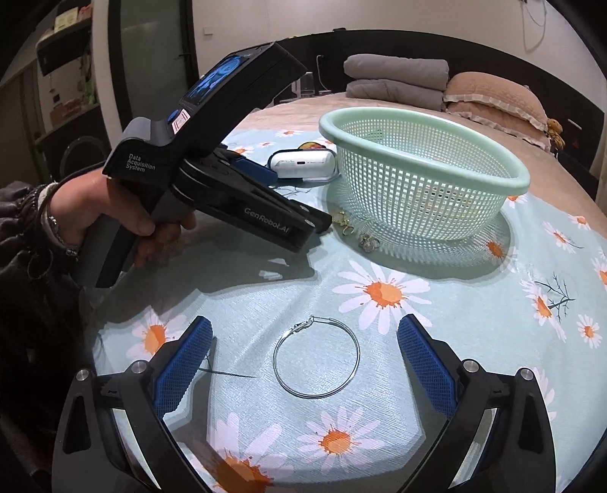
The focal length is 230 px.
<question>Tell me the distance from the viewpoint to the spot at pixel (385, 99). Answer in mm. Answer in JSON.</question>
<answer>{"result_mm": 1078}</answer>
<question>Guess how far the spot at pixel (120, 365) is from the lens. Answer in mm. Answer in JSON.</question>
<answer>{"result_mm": 111}</answer>
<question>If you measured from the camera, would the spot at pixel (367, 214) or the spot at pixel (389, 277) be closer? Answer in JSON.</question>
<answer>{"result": "spot at pixel (389, 277)"}</answer>
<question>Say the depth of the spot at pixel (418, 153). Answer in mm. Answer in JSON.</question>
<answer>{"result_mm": 264}</answer>
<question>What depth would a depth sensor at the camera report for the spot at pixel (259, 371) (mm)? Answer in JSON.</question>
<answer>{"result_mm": 108}</answer>
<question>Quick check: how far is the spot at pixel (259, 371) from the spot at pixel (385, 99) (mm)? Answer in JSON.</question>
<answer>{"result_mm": 1444}</answer>
